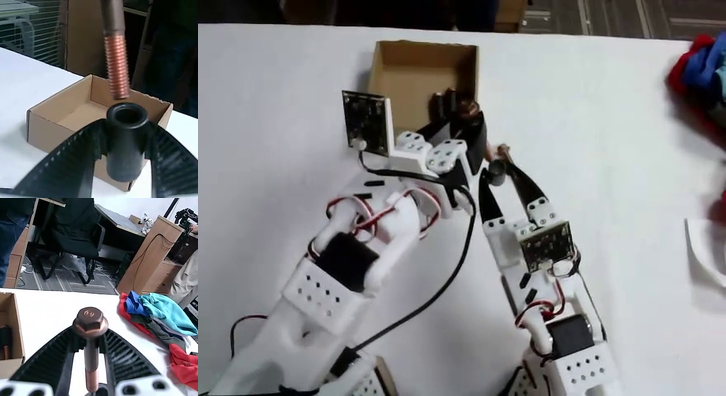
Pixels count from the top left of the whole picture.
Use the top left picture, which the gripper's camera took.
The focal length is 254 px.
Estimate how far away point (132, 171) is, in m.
0.135
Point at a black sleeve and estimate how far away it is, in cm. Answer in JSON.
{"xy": [127, 149], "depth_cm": 12.6}
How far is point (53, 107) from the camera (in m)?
0.372
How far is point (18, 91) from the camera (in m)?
0.436
